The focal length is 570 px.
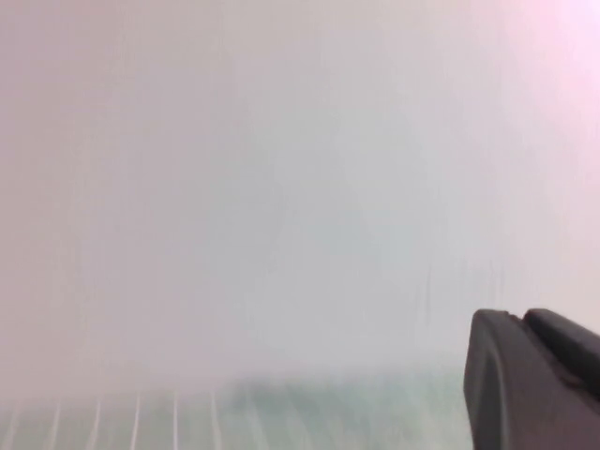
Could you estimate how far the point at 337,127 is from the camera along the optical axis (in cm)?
58.9

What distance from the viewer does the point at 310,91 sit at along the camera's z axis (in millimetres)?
574

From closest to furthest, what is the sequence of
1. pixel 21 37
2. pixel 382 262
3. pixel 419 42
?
1. pixel 21 37
2. pixel 419 42
3. pixel 382 262

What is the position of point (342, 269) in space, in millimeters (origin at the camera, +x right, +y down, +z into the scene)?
(55, 42, 636)

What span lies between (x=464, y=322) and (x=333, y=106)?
0.304 metres

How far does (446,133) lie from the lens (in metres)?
0.611

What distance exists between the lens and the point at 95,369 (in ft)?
2.026

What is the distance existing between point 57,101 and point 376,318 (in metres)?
0.406

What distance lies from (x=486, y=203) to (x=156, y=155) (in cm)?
36.4

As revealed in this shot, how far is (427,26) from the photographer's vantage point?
0.574 meters

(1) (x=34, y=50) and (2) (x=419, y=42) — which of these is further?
(2) (x=419, y=42)

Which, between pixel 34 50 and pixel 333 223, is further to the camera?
pixel 333 223

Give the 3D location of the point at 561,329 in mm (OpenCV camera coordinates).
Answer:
(48, 18, 104)

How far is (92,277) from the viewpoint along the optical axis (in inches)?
23.23

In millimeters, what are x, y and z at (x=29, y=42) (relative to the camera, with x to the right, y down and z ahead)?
(-238, -171, 517)

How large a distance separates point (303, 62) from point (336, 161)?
106 millimetres

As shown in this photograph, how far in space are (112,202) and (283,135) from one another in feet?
0.610

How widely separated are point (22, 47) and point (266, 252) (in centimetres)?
30.3

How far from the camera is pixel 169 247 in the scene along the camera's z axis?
596mm

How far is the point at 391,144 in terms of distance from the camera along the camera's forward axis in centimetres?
60.5

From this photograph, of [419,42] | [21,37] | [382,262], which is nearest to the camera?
[21,37]

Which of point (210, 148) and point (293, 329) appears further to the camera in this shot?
point (293, 329)

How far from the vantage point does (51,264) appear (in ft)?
1.903
